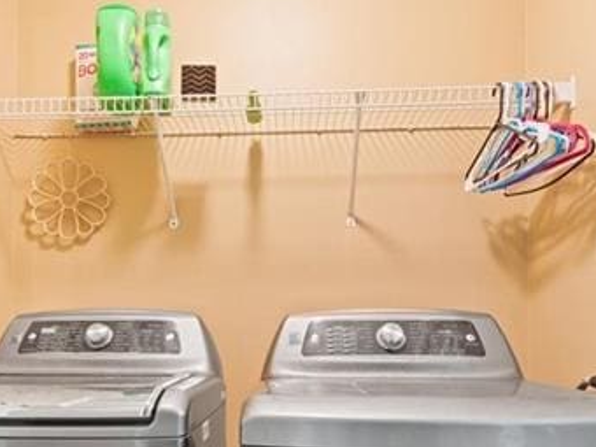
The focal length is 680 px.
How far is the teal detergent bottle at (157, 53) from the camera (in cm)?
197.9
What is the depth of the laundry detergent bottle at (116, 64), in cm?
197.8
